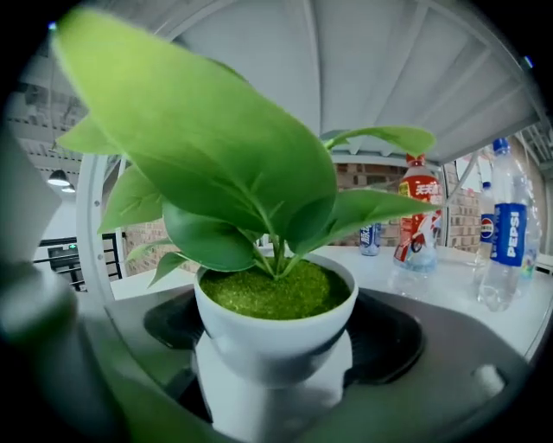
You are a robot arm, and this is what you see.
Prompt: Camera-to-spot at (158, 256) range?
Response: 96.3 centimeters

Prompt: As seen in the photo, which lies farther from the camera: the spot at (199, 259) or the spot at (379, 150)?
Response: The spot at (379, 150)

Prompt: Tell me the distance between the camera and the spot at (355, 153).
Response: 48.3 centimeters

Prompt: From where the camera stands, is the spot at (333, 109) or the spot at (367, 234) closer?
Response: The spot at (333, 109)

Prompt: From this vantage point, how far off is the spot at (342, 121)?
Response: 31.1 centimeters

Prompt: how far the spot at (379, 150) from the spot at (367, 234)
Response: 39.0 centimeters

